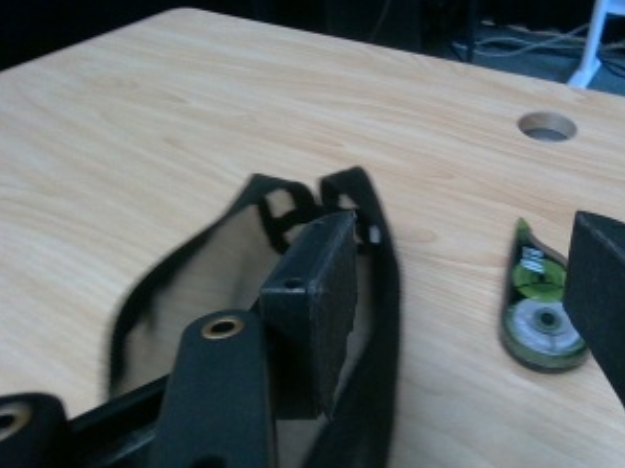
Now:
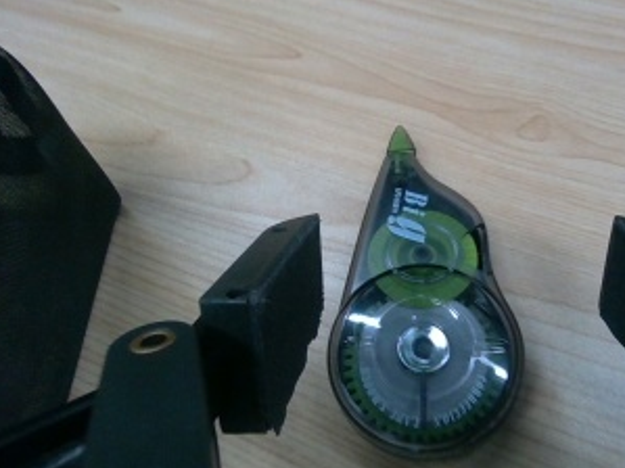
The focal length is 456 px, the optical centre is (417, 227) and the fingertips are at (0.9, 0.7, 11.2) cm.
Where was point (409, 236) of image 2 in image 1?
[534, 269]
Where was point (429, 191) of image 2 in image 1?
[541, 249]
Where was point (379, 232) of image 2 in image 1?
[517, 267]
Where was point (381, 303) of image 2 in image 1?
[522, 299]
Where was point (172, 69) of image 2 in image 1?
[380, 181]
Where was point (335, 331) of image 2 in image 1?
[501, 311]
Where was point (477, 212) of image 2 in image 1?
[568, 261]
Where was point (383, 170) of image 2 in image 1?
[513, 239]
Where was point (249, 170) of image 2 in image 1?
[434, 236]
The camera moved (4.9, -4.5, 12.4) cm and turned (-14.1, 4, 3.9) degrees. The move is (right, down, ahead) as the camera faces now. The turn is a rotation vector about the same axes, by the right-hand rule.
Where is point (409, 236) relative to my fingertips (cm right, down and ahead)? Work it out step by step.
Same point in image 1: (534, 269)
Lens distortion: small
Corrected for the turn = (534, 269) rotated by (14.1, -4, -3.9) degrees = (500, 149)
Disparity in x = 500 − 409 = 91 px
Pixels from centre = 500 − 417 = 83 px
Depth = (focal length × move right − pixels from centre × move ahead) ÷ disparity = (456 × 4.9 − 83 × 12.4) ÷ 91 = (2234.4 − 1029.2) ÷ 91 = 1205.2 ÷ 91 = 13.2 cm
Right of the camera = (x − centre x) × depth ÷ focal length = (409 − 417) × 13.2 ÷ 456 = -0.2 cm
Down from the camera = (y − centre y) × depth ÷ focal length = (236 − 227) × 13.2 ÷ 456 = 0.3 cm
Offset = (right, down, depth) − fingertips = (-0.2, 0.3, 13.2) − (0.9, 0.7, 11.2) = (-1.1, -0.4, 2.0) cm
Would the fingertips close on that exact spot? no
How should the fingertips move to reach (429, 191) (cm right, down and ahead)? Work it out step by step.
Same point in image 1: (541, 249)
Lens distortion: small
Corrected for the turn = (541, 249) rotated by (14.1, -4, -3.9) degrees = (507, 129)
Disparity in x = 507 − 429 = 78 px
Pixels from centre = 507 − 417 = 90 px
Depth = (focal length × move right − pixels from centre × move ahead) ÷ disparity = (456 × 4.9 − 90 × 12.4) ÷ 78 = (2234.4 − 1116) ÷ 78 = 1118.4 ÷ 78 = 14.3 cm
Right of the camera = (x − centre x) × depth ÷ focal length = (429 − 417) × 14.3 ÷ 456 = 0.4 cm
Down from the camera = (y − centre y) × depth ÷ focal length = (191 − 227) × 14.3 ÷ 456 = -1.1 cm
Offset = (right, down, depth) − fingertips = (0.4, -1.1, 14.3) − (0.9, 0.7, 11.2) = (-0.5, -1.8, 3.1) cm
Would the fingertips close on that exact spot? no
